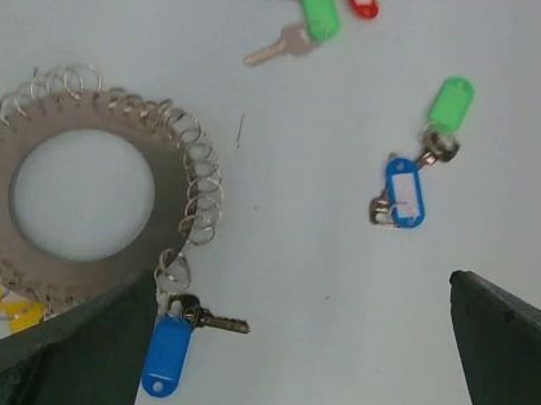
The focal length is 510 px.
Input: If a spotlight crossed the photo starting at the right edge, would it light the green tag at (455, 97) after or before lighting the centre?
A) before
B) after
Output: A
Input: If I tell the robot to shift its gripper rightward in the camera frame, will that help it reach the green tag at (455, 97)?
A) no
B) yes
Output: B
